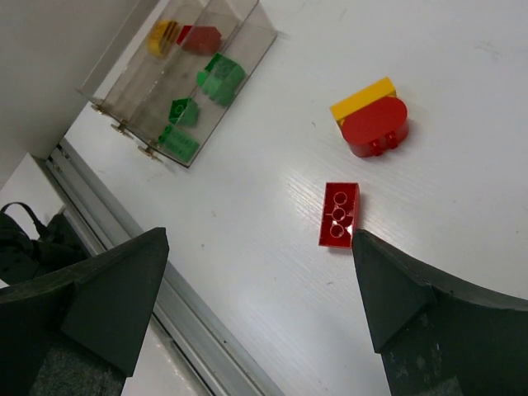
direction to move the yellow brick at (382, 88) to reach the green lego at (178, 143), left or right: left
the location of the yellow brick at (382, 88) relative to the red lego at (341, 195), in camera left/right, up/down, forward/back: 40 millimetres right, 105 millimetres up and 0 millimetres forward
